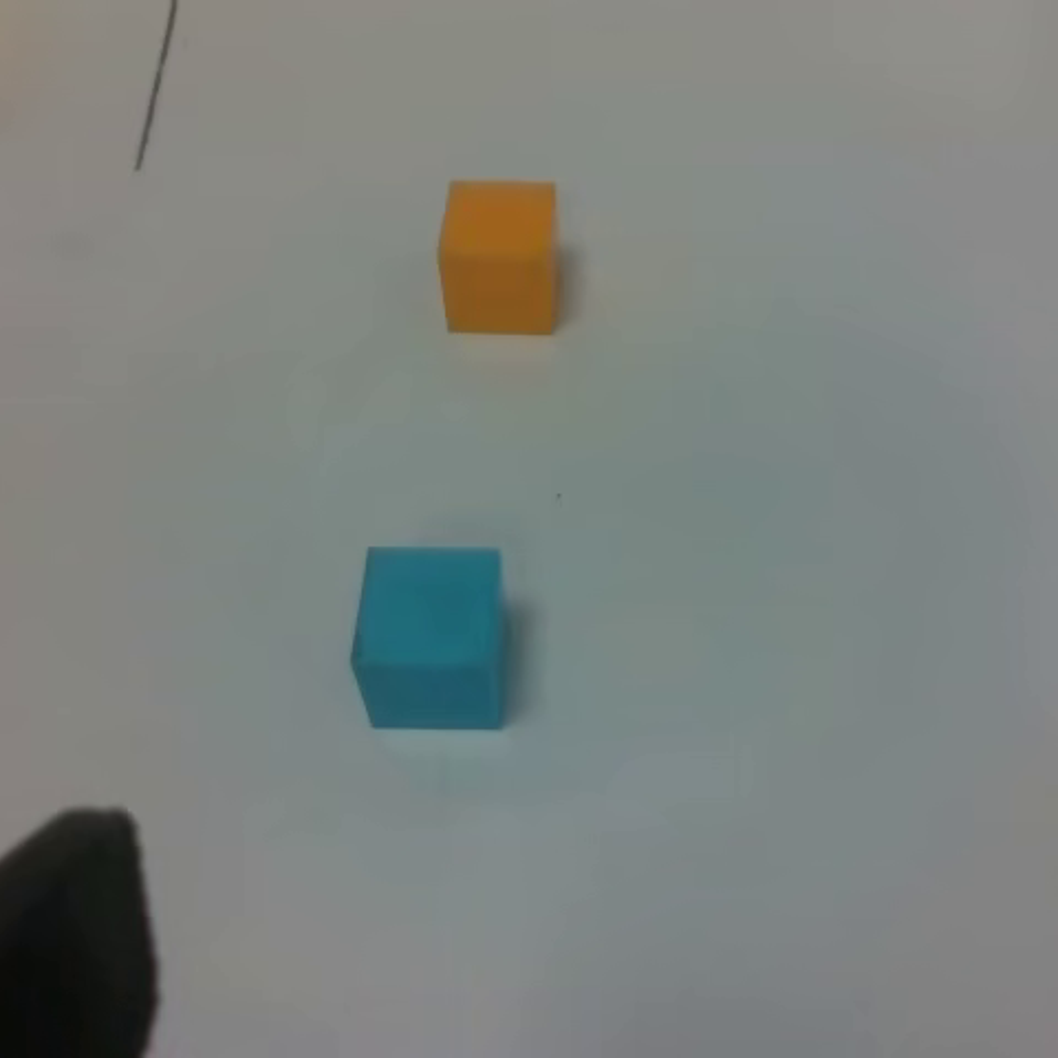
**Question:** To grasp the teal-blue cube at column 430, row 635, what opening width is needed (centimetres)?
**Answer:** around 4.2 cm

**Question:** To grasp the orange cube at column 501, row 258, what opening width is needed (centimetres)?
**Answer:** around 4.2 cm

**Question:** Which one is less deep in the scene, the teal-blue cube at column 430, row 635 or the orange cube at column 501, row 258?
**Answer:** the teal-blue cube

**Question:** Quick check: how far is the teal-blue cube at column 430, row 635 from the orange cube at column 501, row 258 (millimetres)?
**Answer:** around 161 mm

